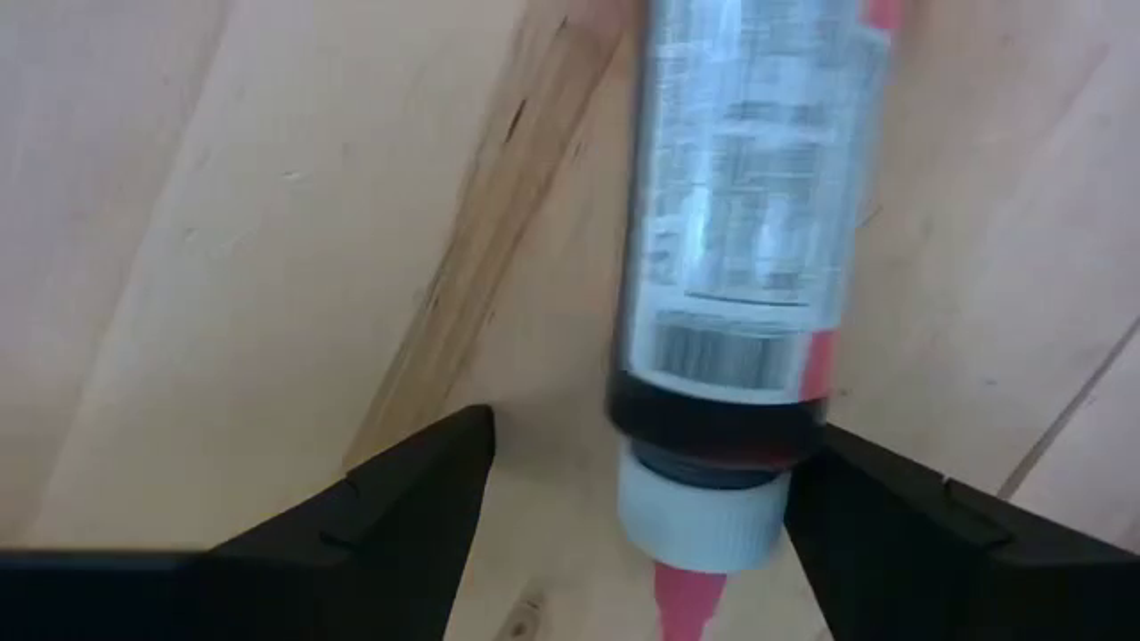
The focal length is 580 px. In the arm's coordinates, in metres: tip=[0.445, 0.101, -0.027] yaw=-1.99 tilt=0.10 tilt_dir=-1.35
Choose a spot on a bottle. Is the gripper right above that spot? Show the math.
Bottle: pixel (749, 250)
Spot straight below the gripper: (628, 426)
Gap right in the picture ≈ 0.010 m
Gap up in the picture ≈ 0.038 m
Picture right, in the arm's axes = (cos(yaw), sin(yaw)) = (cos(-1.99), sin(-1.99)) = (-0.407, -0.913)
Picture up, in the arm's axes = (-sin(yaw), cos(yaw)) = (0.913, -0.407)
Move = gap right × picture right + gap up × picture up = 0.010 × (-0.407, -0.913) + 0.038 × (0.913, -0.407) = (0.031, -0.025) m
Target = tip + move = (0.445, 0.101) + (0.031, -0.025) = (0.476, 0.076) m
Length of the move = √(0.031² + (-0.025)²) = 0.040 m
Lined up (within 0.02 m)? 0.040 ≥ 0.02, so no
